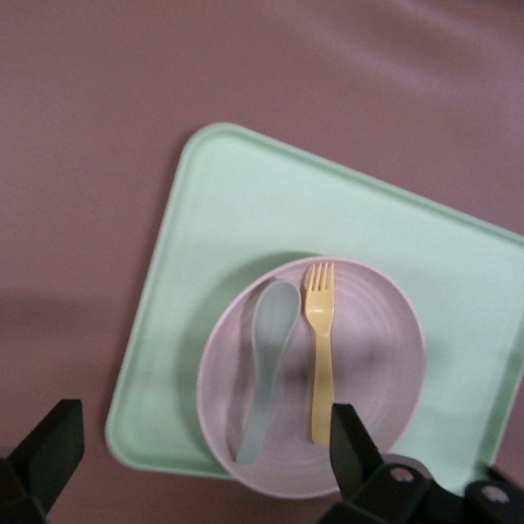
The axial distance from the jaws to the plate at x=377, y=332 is 19.6 centimeters.
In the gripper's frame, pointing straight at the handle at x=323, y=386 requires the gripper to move down.
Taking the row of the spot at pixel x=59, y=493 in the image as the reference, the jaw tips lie above it.
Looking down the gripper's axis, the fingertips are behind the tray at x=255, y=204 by 17.0 centimeters.
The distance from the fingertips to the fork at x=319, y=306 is 19.0 centimeters.
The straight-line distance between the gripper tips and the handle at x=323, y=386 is 20.2 centimeters.
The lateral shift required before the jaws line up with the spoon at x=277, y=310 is 4.4 centimeters right.
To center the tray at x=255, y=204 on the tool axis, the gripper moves 2.7 centimeters right and 9.5 centimeters up.
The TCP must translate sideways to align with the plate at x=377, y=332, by 13.2 centimeters right.
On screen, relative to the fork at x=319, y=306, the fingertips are lower.
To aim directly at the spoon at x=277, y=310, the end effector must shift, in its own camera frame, up.
